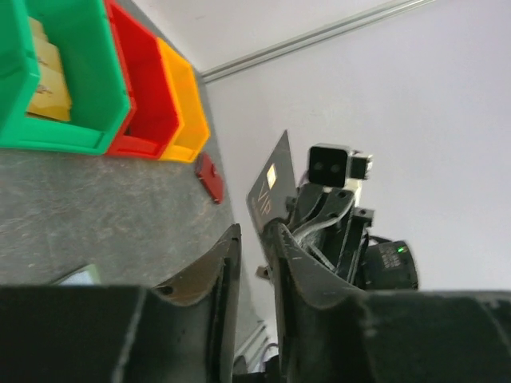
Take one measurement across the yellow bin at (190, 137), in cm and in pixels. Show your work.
Actual span ≈ 17.9 cm
Edges: (183, 58), (185, 162)
Apparent span = √((185 - 183)² + (162 - 58)²) = 104 px
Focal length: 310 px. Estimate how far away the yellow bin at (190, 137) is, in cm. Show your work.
Distance = focal length × actual span / apparent span = 310 × 17.9 / 104 = 53.4 cm
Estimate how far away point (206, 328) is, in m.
0.068
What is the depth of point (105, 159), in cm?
40.5
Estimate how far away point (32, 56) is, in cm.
23.6
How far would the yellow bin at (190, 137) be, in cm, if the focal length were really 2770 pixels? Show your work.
Distance = focal length × actual span / apparent span = 2770 × 17.9 / 104 = 476.8 cm
